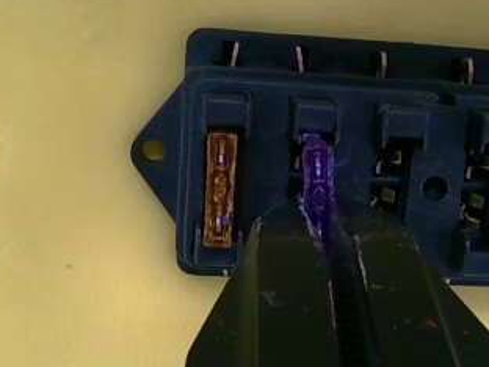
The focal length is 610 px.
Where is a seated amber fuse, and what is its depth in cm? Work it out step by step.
Pixel: (223, 143)
Endpoints: (217, 247), (222, 132)
Apparent size = √((222 - 217)² + (247 - 132)²) = 115 px
True size ≈ 2.1 cm
Depth = focal length · true size / apparent size = 610 · 2.1 / 115 = 11.1 cm
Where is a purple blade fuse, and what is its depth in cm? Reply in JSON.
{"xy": [317, 151], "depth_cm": 10.8}
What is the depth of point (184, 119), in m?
0.110
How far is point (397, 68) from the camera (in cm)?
12.7
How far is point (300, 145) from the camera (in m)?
0.110
